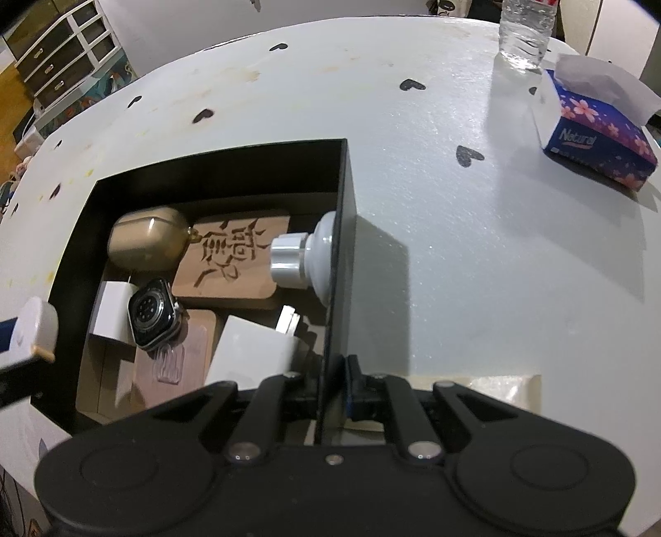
In this image, the depth of the point at (226, 123) is roughly 0.27 m.
The distance between the lens and the point at (290, 95) is 0.28 m.
The distance between the lens and the point at (319, 519) is 0.04 m.
The distance between the camera and the point at (183, 296) comes out to 0.17 m.
The direct distance between the point at (290, 95) and the point at (319, 519) works out to 0.34 m.
